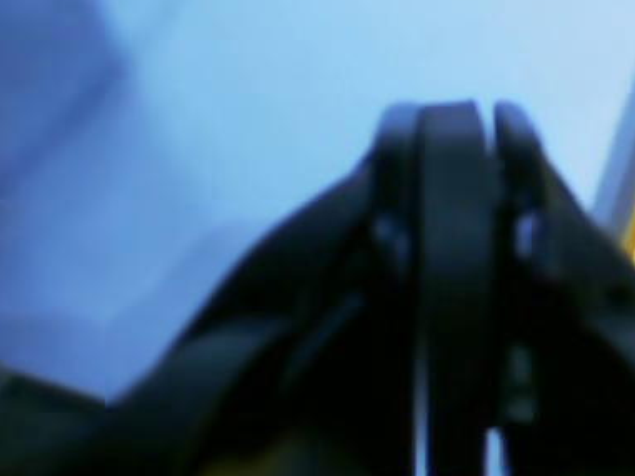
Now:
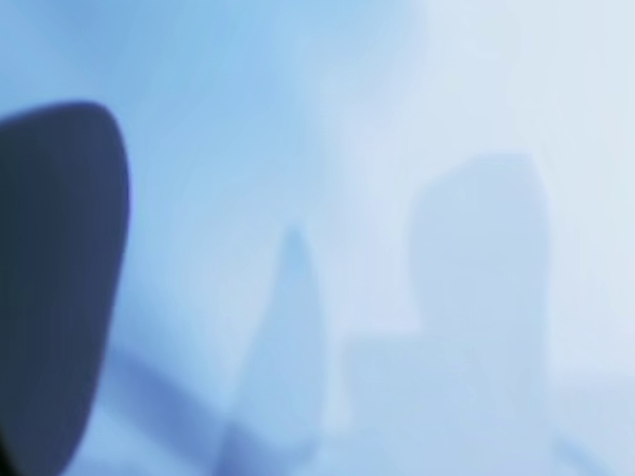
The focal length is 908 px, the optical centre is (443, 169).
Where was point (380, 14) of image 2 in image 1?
out of view
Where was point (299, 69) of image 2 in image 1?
out of view
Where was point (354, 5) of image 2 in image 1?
out of view
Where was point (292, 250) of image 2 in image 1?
out of view
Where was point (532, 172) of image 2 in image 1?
out of view
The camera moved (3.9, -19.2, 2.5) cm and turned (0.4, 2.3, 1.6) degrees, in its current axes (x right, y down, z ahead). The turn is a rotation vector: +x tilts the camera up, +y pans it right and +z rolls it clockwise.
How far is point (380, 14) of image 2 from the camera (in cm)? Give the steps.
In image 1: out of view, so can't triangulate
Depth by eye ≈ 19.1 cm
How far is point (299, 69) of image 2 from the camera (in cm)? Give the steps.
In image 1: out of view, so can't triangulate
Depth by eye ≈ 19.2 cm
